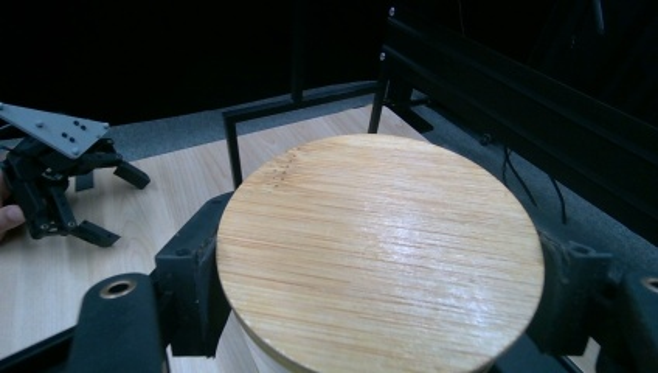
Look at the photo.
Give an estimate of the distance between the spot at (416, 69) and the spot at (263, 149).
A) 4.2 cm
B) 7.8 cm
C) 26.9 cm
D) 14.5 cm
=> C
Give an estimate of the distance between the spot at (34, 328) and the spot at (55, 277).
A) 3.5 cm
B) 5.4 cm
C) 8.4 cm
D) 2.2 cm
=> B
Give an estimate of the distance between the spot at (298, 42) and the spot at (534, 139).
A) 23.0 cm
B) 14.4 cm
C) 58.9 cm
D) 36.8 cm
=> A
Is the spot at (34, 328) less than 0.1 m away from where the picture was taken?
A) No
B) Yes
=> A
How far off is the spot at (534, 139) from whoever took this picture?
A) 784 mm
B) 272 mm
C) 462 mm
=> B
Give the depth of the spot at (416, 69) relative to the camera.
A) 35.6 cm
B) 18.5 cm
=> A
